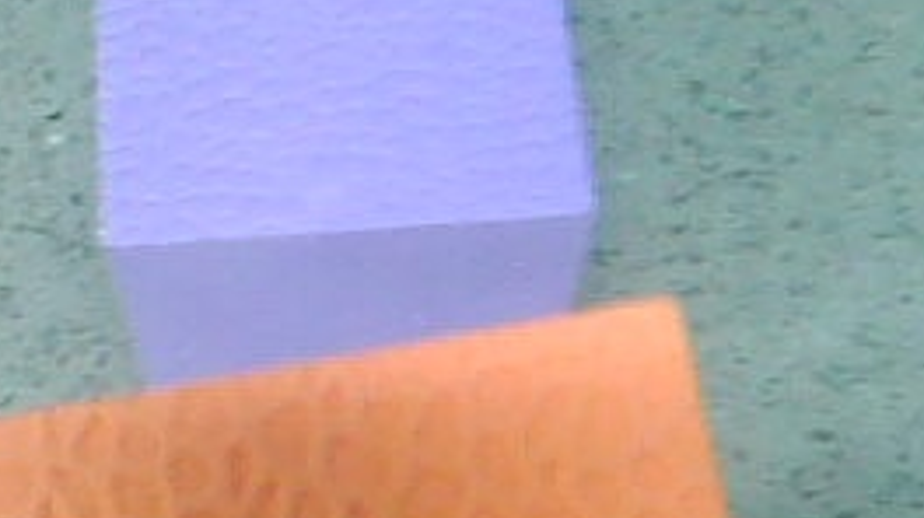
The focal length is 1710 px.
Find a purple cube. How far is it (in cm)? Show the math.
Position in the image: (344, 131)
Edges: (100, 124), (570, 54)
Apparent span = √((570 − 100)² + (124 − 54)²) = 475 px
Actual span ≈ 6.0 cm
Distance = focal length × actual span / apparent span = 1710 × 6.0 / 475 = 21.6 cm
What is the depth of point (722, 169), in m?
0.28
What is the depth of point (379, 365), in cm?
10.6
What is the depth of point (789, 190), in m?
0.28
